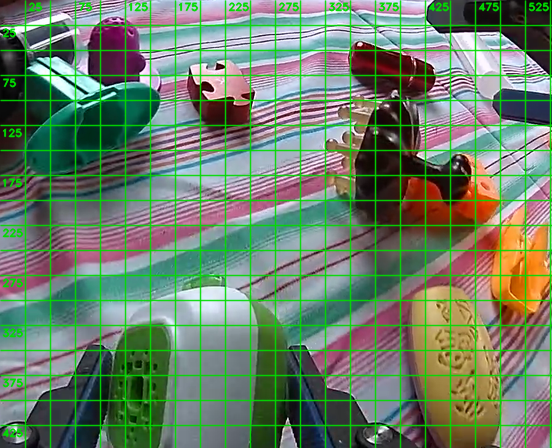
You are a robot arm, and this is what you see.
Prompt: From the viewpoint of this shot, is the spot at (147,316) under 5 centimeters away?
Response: nope

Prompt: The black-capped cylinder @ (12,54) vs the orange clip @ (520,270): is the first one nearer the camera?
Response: yep

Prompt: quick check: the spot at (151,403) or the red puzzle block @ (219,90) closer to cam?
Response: the spot at (151,403)

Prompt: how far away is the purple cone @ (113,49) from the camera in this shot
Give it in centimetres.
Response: 19.7 centimeters

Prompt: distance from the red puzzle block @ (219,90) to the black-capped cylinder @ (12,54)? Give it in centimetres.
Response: 11.6 centimeters

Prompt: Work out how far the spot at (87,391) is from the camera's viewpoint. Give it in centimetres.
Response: 8.3 centimeters

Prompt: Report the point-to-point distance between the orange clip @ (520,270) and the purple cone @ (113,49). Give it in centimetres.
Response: 25.7 centimeters

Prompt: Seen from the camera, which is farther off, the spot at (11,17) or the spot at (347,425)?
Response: the spot at (11,17)

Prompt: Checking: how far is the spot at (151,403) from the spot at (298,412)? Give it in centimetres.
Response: 3.7 centimeters

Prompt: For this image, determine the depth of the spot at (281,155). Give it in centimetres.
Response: 22.2 centimeters

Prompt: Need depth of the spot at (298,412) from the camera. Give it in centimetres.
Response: 9.5 centimeters

